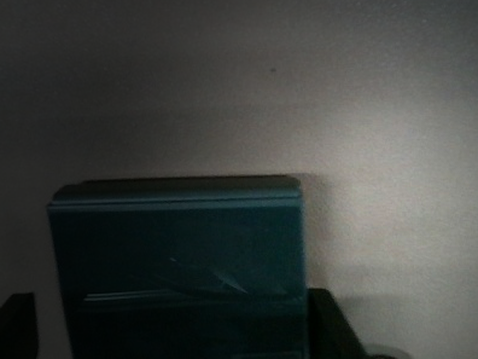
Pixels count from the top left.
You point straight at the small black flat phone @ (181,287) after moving 0.00 meters right and 0.02 meters up.
